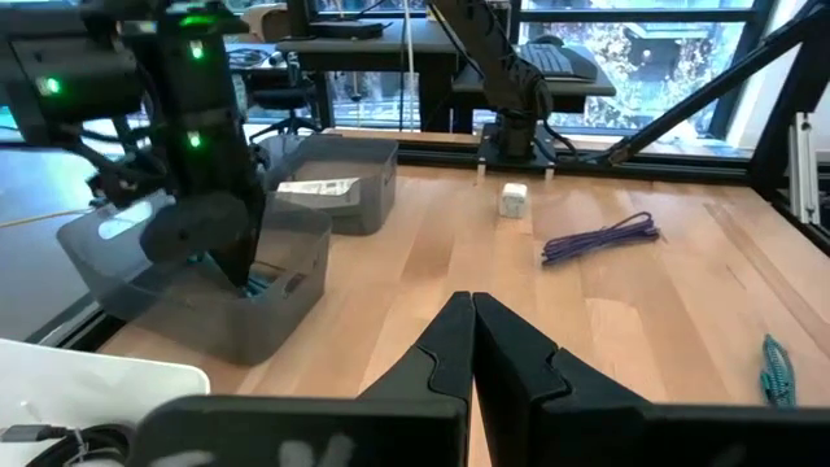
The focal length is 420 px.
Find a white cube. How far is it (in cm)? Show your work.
Pixel: (514, 192)
Edge pixels: (514, 183), (514, 217)
Size in pixels = 217 - 183 = 34 px
Physical size ≈ 4.5 cm
Depth = focal length * physical size / size in pixels = 420 * 4.5 / 34 = 55.6 cm
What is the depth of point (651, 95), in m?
3.21
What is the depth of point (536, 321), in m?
0.39
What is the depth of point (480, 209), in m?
0.58
